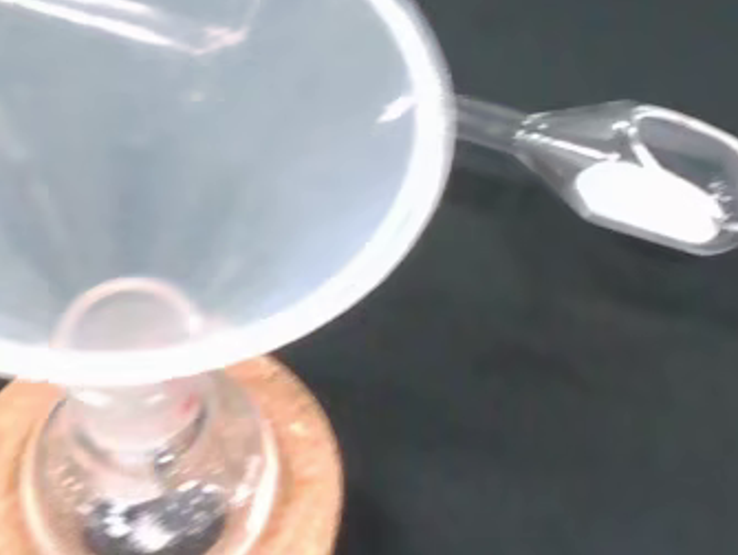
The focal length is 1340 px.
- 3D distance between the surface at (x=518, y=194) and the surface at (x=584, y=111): 0.031m
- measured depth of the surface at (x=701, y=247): 0.374m
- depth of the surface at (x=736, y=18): 0.434m
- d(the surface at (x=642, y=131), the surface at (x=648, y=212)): 0.023m
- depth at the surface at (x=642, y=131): 0.373m
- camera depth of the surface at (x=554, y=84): 0.409m
